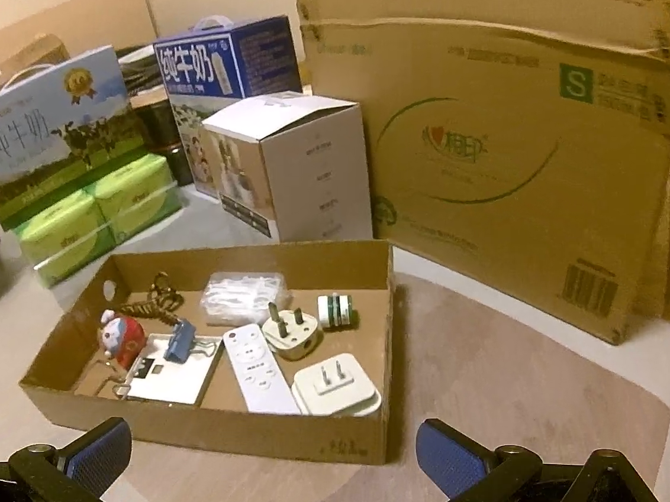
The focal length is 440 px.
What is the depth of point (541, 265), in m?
0.372
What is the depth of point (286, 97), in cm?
47.3
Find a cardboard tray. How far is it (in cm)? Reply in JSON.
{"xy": [319, 439], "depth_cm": 31.3}
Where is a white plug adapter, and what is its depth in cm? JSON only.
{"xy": [335, 386], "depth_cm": 34.9}
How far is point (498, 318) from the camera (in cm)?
40.8
